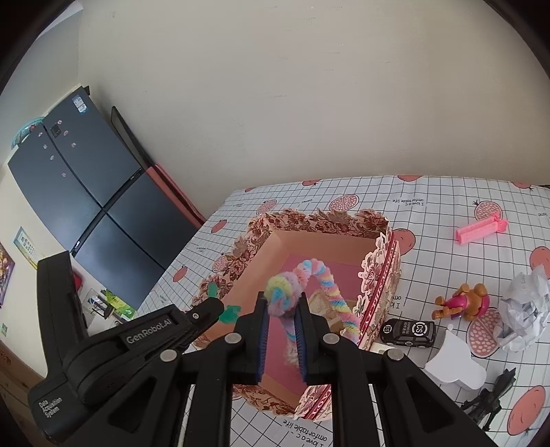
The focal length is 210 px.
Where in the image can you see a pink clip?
(481, 232)

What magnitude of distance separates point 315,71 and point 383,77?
0.545 feet

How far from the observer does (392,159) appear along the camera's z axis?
0.460 meters

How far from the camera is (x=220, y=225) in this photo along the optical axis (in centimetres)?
73.5

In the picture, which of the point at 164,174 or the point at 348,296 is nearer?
the point at 348,296

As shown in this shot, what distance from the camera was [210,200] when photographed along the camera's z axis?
52.88 inches

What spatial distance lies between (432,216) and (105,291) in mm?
1903

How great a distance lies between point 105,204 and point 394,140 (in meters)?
1.599

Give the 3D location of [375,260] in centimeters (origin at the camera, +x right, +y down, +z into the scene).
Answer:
(9.6, 1.8, 19.5)

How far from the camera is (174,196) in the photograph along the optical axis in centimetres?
147.5

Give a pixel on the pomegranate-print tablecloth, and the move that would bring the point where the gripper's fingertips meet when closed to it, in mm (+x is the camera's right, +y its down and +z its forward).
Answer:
[430, 206], offset (284, -104, 192)

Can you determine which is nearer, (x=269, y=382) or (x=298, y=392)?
(x=298, y=392)

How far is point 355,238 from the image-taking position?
28.2cm

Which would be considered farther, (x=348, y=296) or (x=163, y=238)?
(x=163, y=238)

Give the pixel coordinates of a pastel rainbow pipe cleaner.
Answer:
(318, 275)

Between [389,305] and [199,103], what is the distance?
88.4 centimetres

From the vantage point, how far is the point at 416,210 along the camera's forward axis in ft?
1.098

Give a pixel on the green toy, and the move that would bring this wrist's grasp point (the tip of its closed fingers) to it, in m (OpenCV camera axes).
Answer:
[229, 314], offset (-0.048, 0.032, 0.062)

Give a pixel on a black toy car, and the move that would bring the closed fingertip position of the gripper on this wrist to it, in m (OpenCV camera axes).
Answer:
(409,331), offset (0.149, 0.066, 0.066)

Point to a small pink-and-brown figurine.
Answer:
(461, 302)

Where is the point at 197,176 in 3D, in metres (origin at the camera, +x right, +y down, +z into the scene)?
(-0.497, -0.401, 1.172)

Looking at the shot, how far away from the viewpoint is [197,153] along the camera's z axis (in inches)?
38.09

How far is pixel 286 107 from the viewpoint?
1.684 feet
